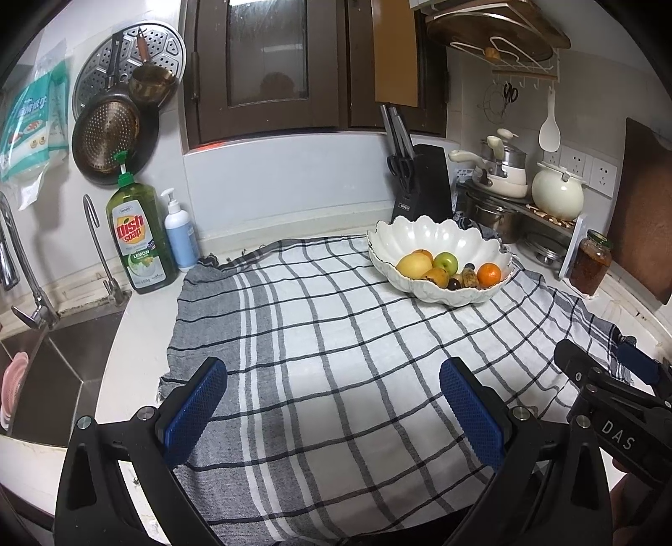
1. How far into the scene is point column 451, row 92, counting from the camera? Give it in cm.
60.6 cm.
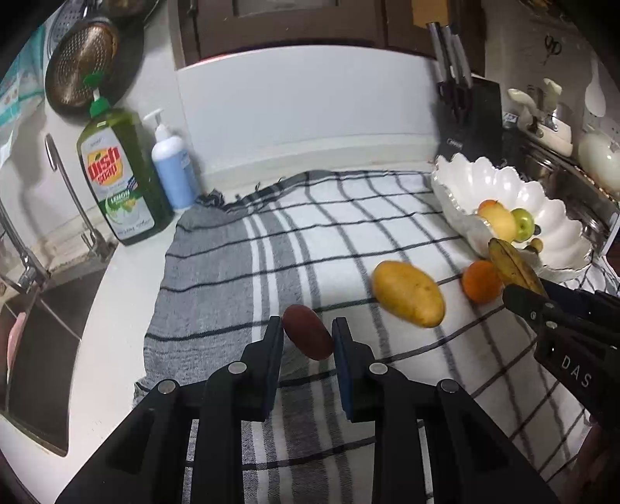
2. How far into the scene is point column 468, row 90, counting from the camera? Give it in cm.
26.9 cm.
